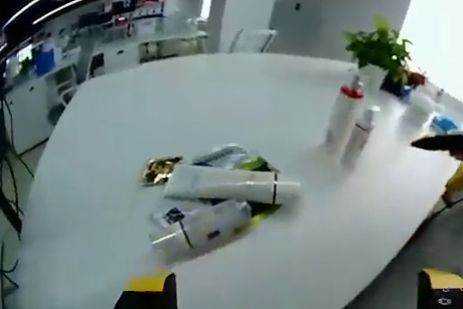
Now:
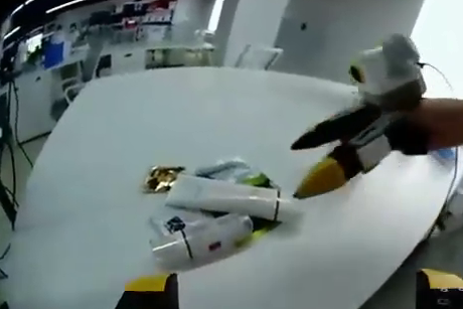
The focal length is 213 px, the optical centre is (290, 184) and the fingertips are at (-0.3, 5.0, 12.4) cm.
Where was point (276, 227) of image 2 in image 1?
[275, 211]
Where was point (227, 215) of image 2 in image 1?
[225, 202]
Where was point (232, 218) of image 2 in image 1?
[229, 206]
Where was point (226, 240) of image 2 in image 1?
[225, 227]
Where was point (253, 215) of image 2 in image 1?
[251, 201]
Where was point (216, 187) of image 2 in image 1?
[213, 175]
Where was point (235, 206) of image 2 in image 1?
[232, 193]
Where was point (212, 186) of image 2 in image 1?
[209, 174]
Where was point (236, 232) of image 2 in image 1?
[233, 219]
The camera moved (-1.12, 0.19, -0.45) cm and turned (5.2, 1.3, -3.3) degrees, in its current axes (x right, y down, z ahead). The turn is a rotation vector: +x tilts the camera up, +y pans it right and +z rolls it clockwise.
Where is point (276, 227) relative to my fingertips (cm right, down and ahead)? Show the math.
Same point in image 1: (275, 211)
Lens distortion: small
With the camera's turn undone = (275, 211) rotated by (-5.2, -1.3, 3.3) degrees = (268, 230)
Disparity in x = 268 - 276 = -8 px, too small to triangulate
Estimated depth: about 29.0 cm
Right of the camera: about -1.9 cm
Down from the camera: about 6.1 cm
Offset = (right, down, depth) - fingertips = (-1.9, 6.1, 29.0) - (-0.3, 5.0, 12.4) = (-1.6, 1.1, 16.6) cm
Between the fingers? no
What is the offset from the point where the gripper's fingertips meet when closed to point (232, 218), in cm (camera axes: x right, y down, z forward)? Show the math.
Same point in image 1: (229, 206)
Lens distortion: too large to triangulate
Estimated depth: about 24.5 cm
Right of the camera: about -6.9 cm
Down from the camera: about 4.1 cm
Offset = (right, down, depth) - fingertips = (-6.9, 4.1, 24.5) - (-0.3, 5.0, 12.4) = (-6.6, -0.9, 12.1) cm
Between the fingers? no
